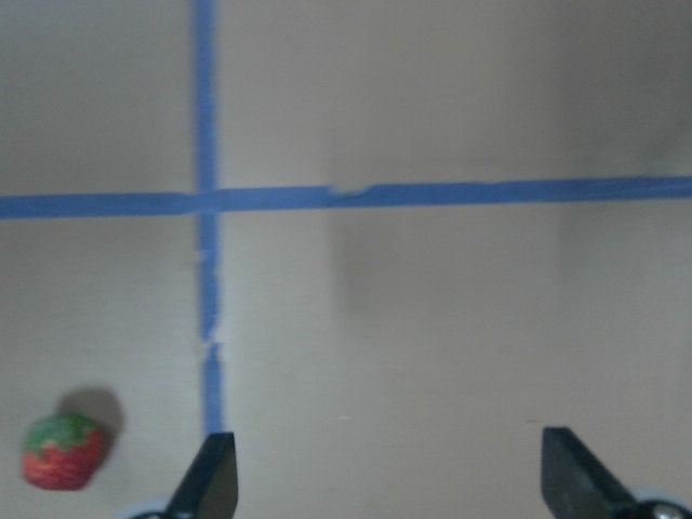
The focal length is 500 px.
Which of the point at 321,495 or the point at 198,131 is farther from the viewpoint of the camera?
the point at 321,495

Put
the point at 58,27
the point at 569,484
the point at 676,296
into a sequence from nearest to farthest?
the point at 569,484 < the point at 58,27 < the point at 676,296

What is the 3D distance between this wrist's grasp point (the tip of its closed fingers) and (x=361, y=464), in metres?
0.086

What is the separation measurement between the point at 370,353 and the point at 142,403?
10.7cm

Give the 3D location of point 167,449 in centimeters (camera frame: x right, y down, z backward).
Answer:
(-8.4, 8.8, -23.3)

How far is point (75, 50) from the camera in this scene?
207 millimetres

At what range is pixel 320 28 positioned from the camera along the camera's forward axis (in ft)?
0.682

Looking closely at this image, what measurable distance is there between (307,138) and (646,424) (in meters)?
0.207

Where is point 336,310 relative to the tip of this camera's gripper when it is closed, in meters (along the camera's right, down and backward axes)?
(-0.017, -0.035, -0.066)

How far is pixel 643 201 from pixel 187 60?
0.678 feet

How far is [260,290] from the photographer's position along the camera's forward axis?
0.224 meters

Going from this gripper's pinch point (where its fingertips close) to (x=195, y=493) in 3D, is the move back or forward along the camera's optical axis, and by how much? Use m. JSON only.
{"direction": "back", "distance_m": 0.048}

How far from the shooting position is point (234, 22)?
207mm

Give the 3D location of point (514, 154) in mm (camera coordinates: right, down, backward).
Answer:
(72, -46, -217)

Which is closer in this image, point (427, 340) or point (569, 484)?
point (569, 484)

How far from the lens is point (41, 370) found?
22.7 centimetres

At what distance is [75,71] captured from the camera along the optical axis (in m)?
0.208

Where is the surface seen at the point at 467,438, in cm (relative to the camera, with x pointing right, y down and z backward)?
(5.7, 8.4, -23.7)

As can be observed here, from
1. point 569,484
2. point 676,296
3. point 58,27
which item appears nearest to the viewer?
point 569,484

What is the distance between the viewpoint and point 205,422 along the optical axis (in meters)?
0.232

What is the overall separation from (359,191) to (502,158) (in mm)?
63

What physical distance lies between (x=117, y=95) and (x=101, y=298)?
88 mm

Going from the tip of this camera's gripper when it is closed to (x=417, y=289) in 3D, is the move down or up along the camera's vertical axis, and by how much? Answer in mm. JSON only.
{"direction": "up", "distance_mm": 45}

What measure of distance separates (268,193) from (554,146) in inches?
4.93

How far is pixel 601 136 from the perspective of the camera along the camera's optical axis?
0.713 feet

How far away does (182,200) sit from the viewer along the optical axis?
21.7 cm
